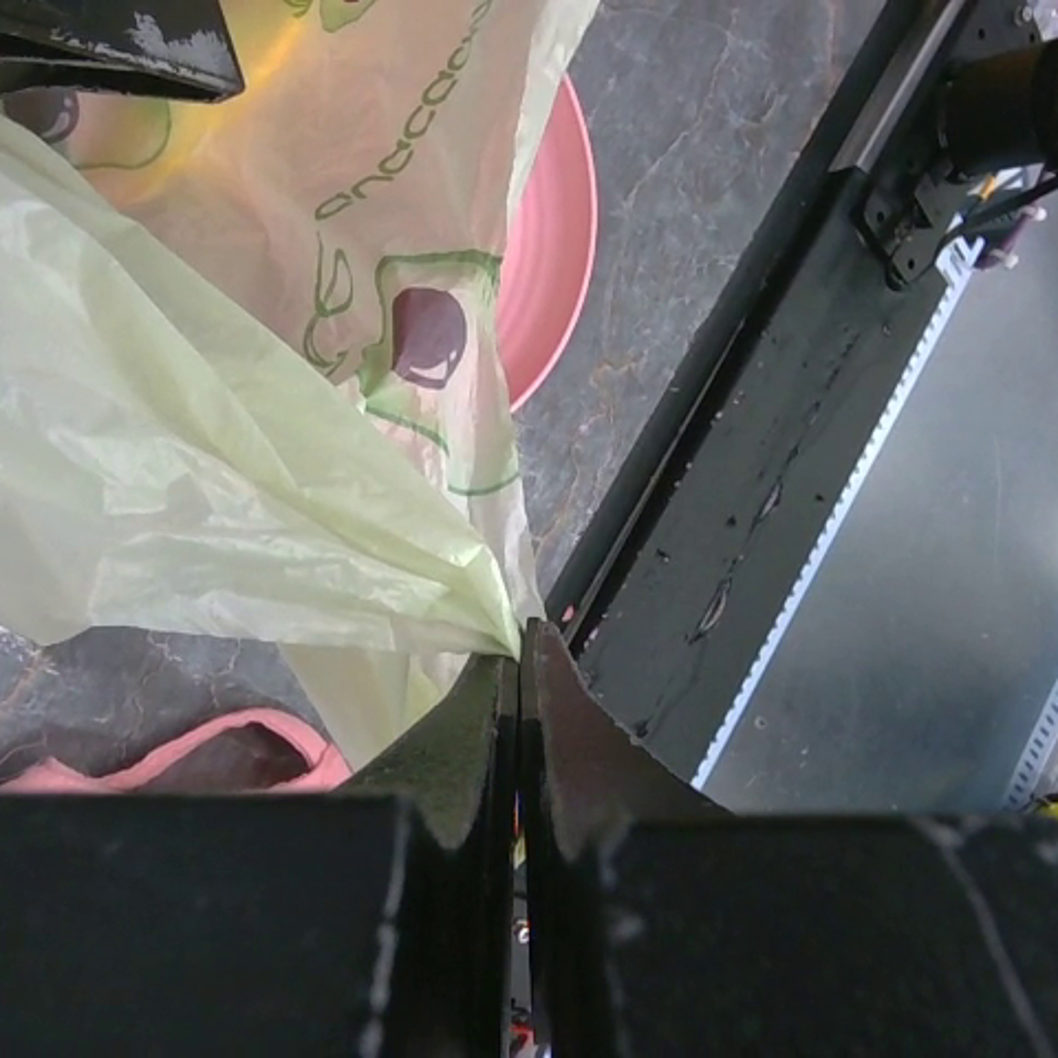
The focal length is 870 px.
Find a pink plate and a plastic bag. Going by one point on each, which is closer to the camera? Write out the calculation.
Pink plate: pixel (545, 276), depth ≈ 36.6 cm
Plastic bag: pixel (65, 435), depth ≈ 12.4 cm
Comparison: 12.4 < 36.6
Closer: plastic bag
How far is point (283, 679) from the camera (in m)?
0.35
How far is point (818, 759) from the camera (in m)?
0.55
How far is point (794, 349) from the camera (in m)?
0.48
